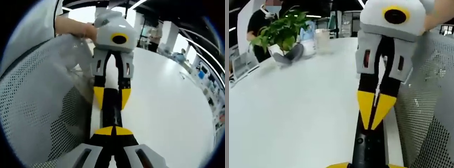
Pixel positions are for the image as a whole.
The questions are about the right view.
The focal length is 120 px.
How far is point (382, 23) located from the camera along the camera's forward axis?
0.119 m

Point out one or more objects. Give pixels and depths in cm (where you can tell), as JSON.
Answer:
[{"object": "green potted plant", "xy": [283, 29]}, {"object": "clear cup", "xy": [322, 40]}, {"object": "slim black remote control", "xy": [369, 154], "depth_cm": 10.2}, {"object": "white table", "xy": [287, 130], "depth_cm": 17.6}]

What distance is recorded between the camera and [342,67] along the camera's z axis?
15.68 inches

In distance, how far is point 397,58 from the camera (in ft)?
0.437

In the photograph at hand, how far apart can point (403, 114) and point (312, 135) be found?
170 mm

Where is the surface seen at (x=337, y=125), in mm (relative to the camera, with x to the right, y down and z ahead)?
(-8, 64, 174)

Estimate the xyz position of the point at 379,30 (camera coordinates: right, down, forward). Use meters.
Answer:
(0.043, -0.071, 0.132)

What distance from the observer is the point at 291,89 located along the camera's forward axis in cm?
30.6

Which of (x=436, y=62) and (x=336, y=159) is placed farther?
(x=436, y=62)

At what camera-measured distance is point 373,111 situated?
134mm

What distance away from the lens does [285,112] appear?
0.722 feet

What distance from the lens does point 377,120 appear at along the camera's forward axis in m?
0.128

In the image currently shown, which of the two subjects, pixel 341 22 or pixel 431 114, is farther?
pixel 341 22

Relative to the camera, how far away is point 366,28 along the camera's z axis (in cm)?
13.4

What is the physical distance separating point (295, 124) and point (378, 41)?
18.5 cm

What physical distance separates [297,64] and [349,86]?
36.9cm

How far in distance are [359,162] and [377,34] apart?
0.515 ft

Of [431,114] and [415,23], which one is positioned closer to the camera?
[415,23]
